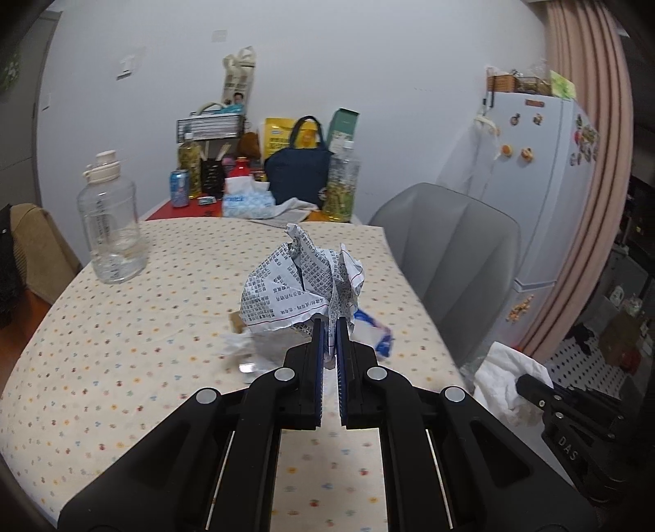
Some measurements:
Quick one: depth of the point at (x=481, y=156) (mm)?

1009

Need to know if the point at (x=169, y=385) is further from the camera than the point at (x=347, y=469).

yes

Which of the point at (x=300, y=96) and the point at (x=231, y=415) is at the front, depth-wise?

point at (x=231, y=415)

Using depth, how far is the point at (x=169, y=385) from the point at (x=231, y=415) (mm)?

231

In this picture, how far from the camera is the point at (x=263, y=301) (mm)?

134

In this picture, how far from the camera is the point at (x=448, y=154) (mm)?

1086

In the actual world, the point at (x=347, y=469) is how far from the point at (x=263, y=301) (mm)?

183

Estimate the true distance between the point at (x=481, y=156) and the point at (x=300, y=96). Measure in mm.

908

